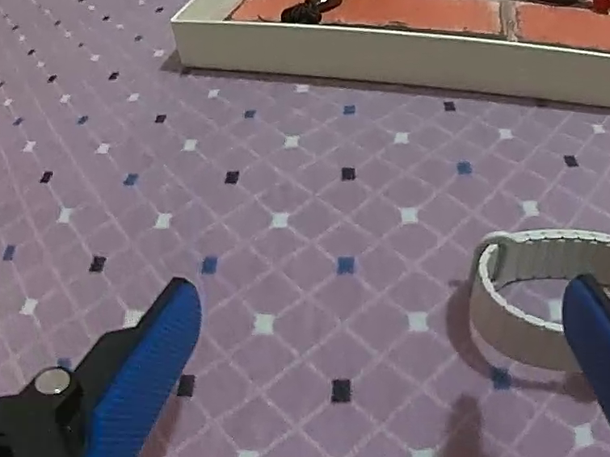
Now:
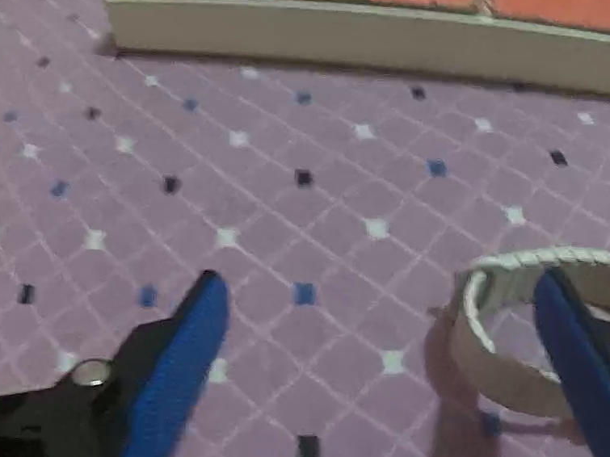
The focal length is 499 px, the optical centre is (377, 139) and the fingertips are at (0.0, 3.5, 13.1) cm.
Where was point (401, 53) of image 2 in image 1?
[435, 73]
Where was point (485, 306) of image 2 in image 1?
[500, 277]
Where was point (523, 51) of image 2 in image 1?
[544, 71]
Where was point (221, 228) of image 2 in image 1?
[276, 213]
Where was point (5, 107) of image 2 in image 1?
[77, 112]
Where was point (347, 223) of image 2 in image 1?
[384, 210]
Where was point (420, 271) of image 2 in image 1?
[445, 250]
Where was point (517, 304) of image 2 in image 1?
[530, 281]
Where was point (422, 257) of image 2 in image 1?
[448, 240]
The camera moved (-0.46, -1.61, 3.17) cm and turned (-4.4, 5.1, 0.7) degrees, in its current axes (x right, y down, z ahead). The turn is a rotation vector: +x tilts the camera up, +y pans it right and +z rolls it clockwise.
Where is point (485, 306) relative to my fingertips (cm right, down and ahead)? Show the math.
Match in image 1: (500, 277)
Lens distortion: small
Without the rotation = (500, 277) rotated by (4.4, -5.1, -0.7) degrees = (453, 233)
Disparity in y = 233 - 306 = -73 px
Pixels from centre = 233 - 139 = 94 px
Depth = (focal length * move down - pixels from centre * move ahead) / disparity = (499 * (-1.61) - 94 * 3.17) / (-73) = (-803.39 - 297.98) / (-73) = -1101.37 / (-73) = 15.1 cm
Right of the camera: about 3.5 cm
Down from the camera: about 5.4 cm
Offset = (right, down, depth) - fingertips = (3.5, 5.4, 15.1) - (0.0, 3.5, 13.1) = (3.5, 1.9, 2.0) cm
If I closed now, would that point be between the fingertips? no
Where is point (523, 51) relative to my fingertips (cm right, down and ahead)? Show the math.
Match in image 1: (544, 71)
Lens distortion: too large to triangulate
Depth: about 22.6 cm
Right of the camera: about 6.9 cm
Down from the camera: about -4.1 cm
Offset = (right, down, depth) - fingertips = (6.9, -4.1, 22.6) - (0.0, 3.5, 13.1) = (6.9, -7.6, 9.5) cm
If I closed now, would that point be between the fingertips? no
